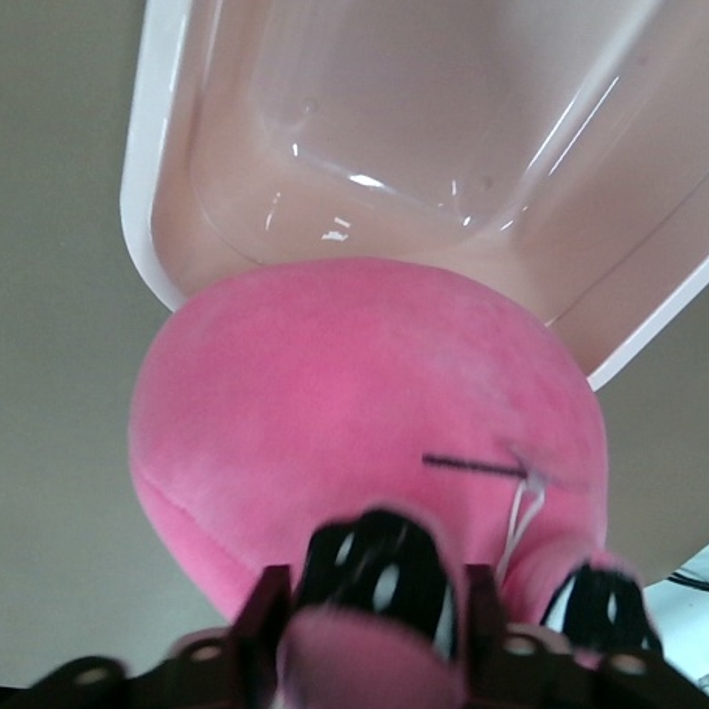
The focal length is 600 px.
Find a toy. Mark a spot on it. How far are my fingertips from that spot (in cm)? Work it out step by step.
Where the fingertips would meet: pixel (377, 594), depth ≈ 16.4 cm
Toy: pixel (370, 426), depth ≈ 18.6 cm
Ahead = object depth - fingertip depth = 18.6 - 16.4 = 2.2 cm
Right of the fingertips ≈ -0.4 cm
Down from the fingertips ≈ -4.4 cm
Straight-line distance = √(ahead² + right² + down²) = √(2.2² + (-0.4)² + (-4.4)²) = 4.9 cm
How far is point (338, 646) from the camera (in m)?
0.124
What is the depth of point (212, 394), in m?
0.190
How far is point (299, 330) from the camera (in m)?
0.202
